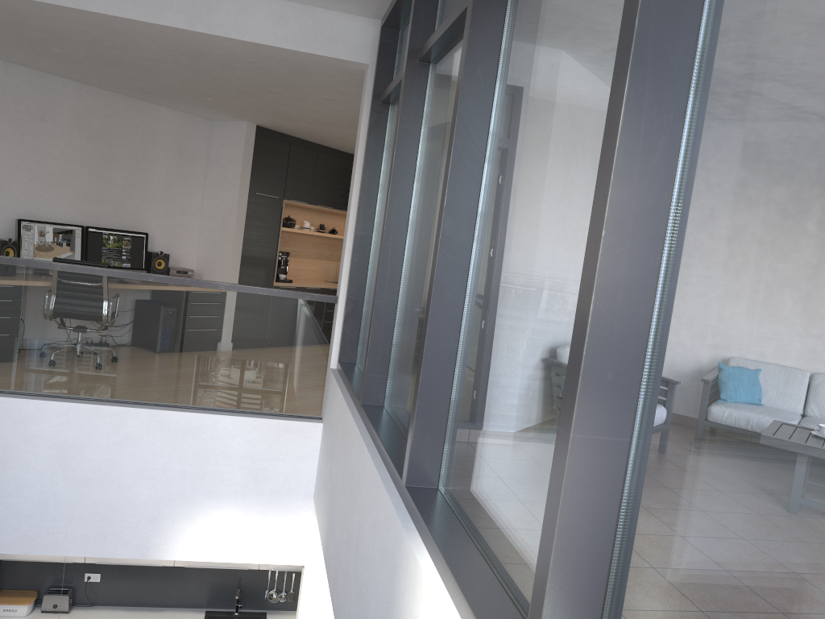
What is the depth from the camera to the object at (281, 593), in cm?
756.1
